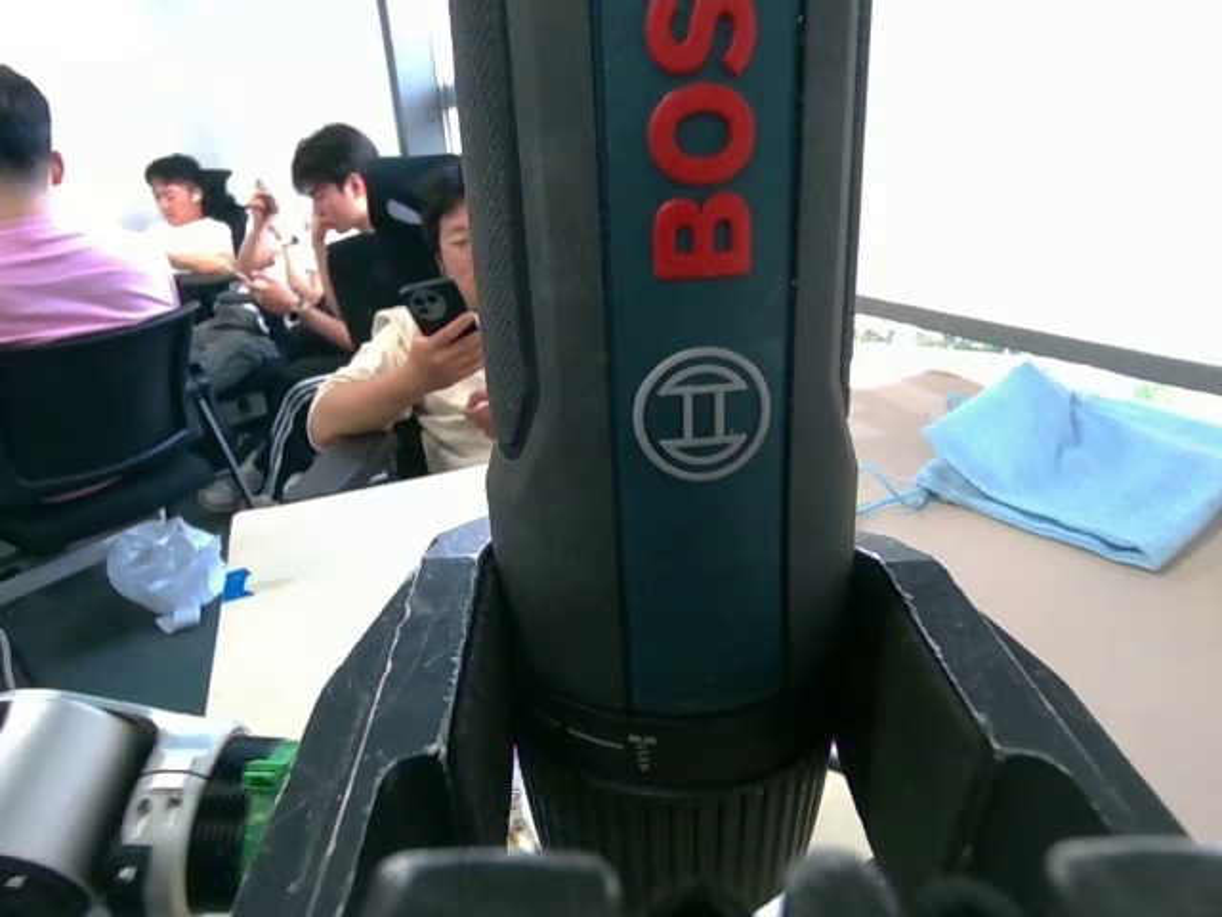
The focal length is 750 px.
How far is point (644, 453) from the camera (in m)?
0.064
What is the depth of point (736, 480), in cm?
6.4
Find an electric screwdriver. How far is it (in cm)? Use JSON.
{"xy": [663, 148], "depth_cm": 5.7}
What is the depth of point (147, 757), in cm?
24.5
